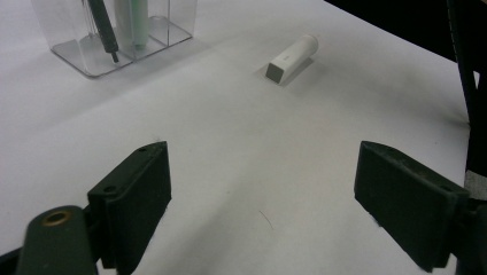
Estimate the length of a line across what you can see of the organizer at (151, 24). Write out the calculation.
Actual size ~ 12.7 cm
Opposite edges: (46, 38), (188, 38)
Apparent size = 188 - 46 = 142 px
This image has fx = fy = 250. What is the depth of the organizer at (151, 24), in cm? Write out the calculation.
Depth = focal length * actual size / apparent size = 250 * 12.7 / 142 = 22.4 cm
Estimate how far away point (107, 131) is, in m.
0.173
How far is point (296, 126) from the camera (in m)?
0.223
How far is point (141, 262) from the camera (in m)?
0.126
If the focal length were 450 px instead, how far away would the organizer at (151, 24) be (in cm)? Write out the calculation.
Depth = focal length * actual size / apparent size = 450 * 12.7 / 142 = 40.2 cm
